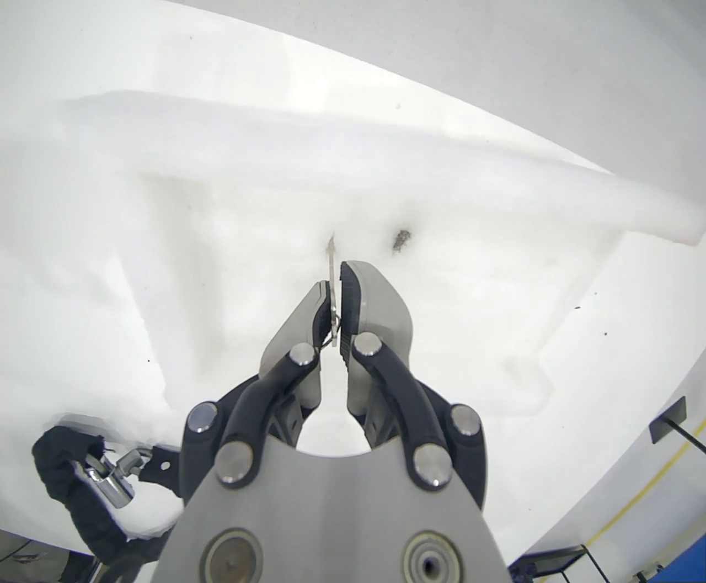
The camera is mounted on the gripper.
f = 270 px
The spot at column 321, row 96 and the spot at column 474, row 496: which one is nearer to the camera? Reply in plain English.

That's the spot at column 474, row 496.

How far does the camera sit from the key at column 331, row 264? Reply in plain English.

Maybe 0.171 m.

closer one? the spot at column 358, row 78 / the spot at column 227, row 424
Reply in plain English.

The spot at column 227, row 424 sits closer.

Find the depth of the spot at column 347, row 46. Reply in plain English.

Looks like 0.136 m.

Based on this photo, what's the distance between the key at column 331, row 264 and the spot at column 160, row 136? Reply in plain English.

0.123 m or so.

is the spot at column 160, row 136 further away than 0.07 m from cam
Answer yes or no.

Yes.

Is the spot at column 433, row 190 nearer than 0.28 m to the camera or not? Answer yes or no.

Yes.

